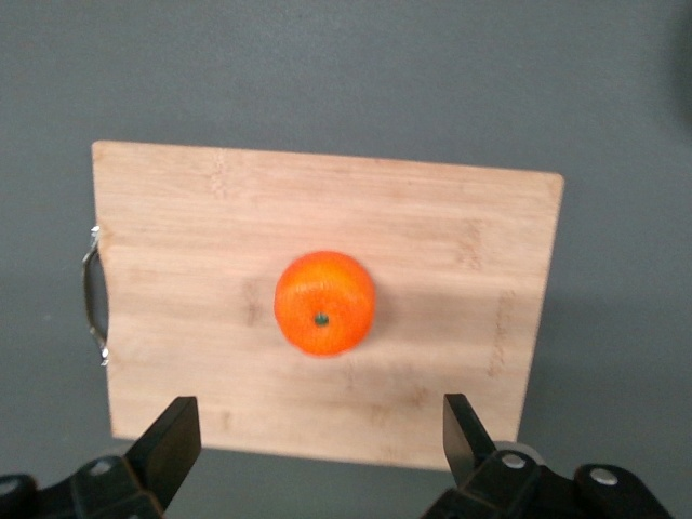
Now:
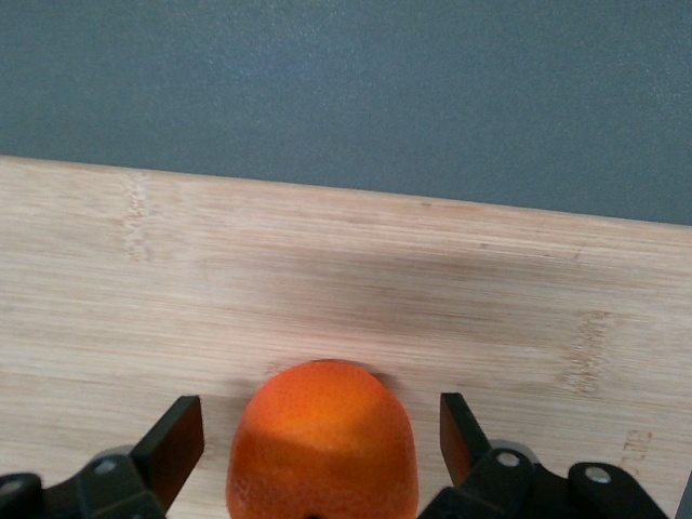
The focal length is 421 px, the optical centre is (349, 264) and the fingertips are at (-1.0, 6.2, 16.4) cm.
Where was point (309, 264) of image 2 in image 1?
[314, 197]
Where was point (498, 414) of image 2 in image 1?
[425, 284]
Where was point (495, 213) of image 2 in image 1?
[415, 164]
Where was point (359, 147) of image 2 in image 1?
[341, 131]
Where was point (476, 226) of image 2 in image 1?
[404, 172]
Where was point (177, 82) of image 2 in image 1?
[239, 99]
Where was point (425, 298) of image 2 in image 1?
[379, 215]
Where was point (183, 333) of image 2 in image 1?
[243, 241]
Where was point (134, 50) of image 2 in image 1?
[215, 82]
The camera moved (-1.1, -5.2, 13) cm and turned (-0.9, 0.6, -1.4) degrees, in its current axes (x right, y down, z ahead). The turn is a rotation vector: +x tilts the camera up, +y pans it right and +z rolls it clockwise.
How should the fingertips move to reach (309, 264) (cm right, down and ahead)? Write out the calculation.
In image 1: (314, 197)
Lens distortion: small
Corrected for the turn = (314, 197) rotated by (0.9, -0.6, 1.4) degrees = (311, 189)
Shift in y = 189 - 264 = -75 px
Pixels from centre = 189 - 264 = -75 px
Depth = (focal length · move down - pixels from centre · move ahead) / shift = (421 · (-5.2) - (-75) · 13) / (-75) = (-2189.2 - (-975)) / (-75) = -1214.2 / (-75) = 16.2 cm
Right of the camera = (x - centre x) · depth / focal length = (309 - 349) · 16.2 / 421 = -1.5 cm
Down from the camera = (y - centre y) · depth / focal length = (264 - 264) · 16.2 / 421 = 0.0 cm
Offset = (right, down, depth) - fingertips = (-1.5, 0.0, 16.2) - (-1.0, 6.2, 16.4) = (-0.5, -6.2, -0.2) cm
Would the fingertips close on that exact spot? no
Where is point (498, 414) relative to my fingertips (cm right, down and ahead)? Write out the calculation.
In image 1: (425, 284)
Lens distortion: small
Corrected for the turn = (425, 284) rotated by (0.9, -0.6, 1.4) degrees = (420, 279)
Shift in y = 279 - 414 = -135 px
Pixels from centre = 279 - 264 = 15 px
Depth = (focal length · move down - pixels from centre · move ahead) / shift = (421 · (-5.2) - 15 · 13) / (-135) = (-2189.2 - 195) / (-135) = -2384.2 / (-135) = 17.7 cm
Right of the camera = (x - centre x) · depth / focal length = (498 - 349) · 17.7 / 421 = 6.3 cm
Down from the camera = (y - centre y) · depth / focal length = (414 - 264) · 17.7 / 421 = 6.3 cm
Offset = (right, down, depth) - fingertips = (6.3, 6.3, 17.7) - (-1.0, 6.2, 16.4) = (7.3, 0.1, 1.3) cm
Would the fingertips close on that exact spot? no
